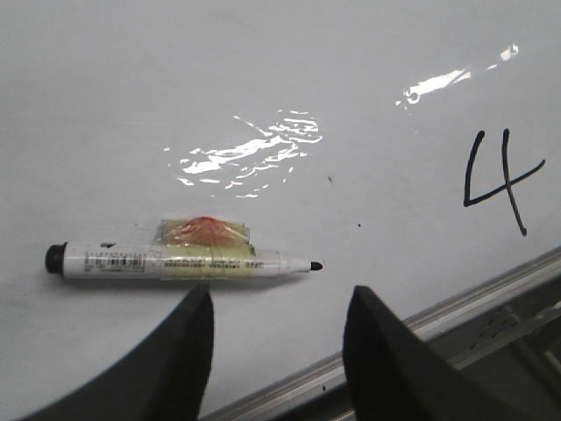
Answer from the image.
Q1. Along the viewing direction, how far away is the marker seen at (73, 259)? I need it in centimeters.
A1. 19 cm

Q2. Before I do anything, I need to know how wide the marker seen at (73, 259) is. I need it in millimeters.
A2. 15 mm

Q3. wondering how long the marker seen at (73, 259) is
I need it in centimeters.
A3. 13 cm

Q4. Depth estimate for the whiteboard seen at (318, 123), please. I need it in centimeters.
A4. 24 cm

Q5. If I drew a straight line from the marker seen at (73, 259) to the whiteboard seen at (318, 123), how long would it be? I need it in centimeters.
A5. 14 cm

